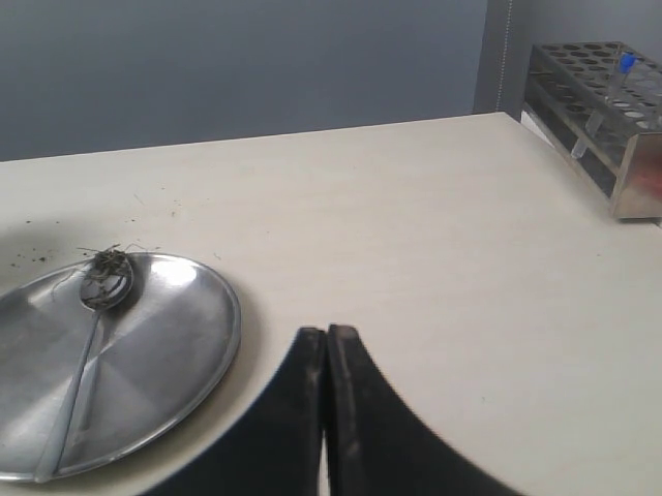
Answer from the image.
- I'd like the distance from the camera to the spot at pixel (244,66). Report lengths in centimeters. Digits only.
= 94.6
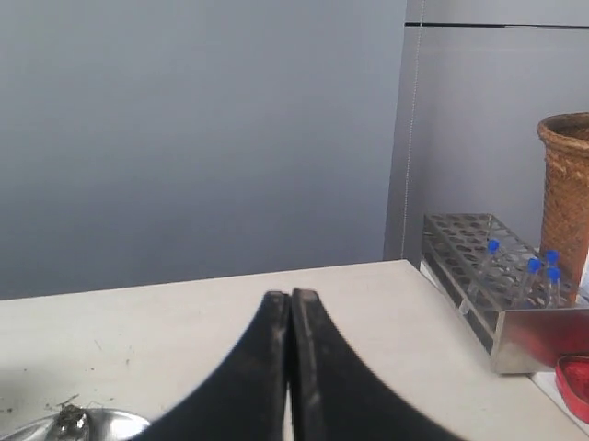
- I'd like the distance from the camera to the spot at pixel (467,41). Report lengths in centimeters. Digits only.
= 107.8
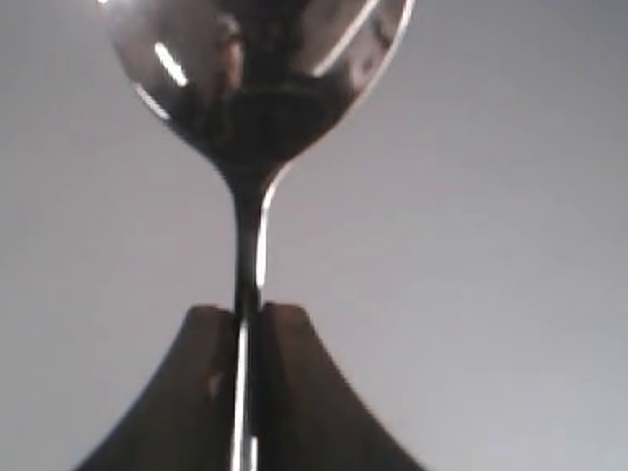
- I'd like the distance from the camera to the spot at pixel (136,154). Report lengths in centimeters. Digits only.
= 57.6
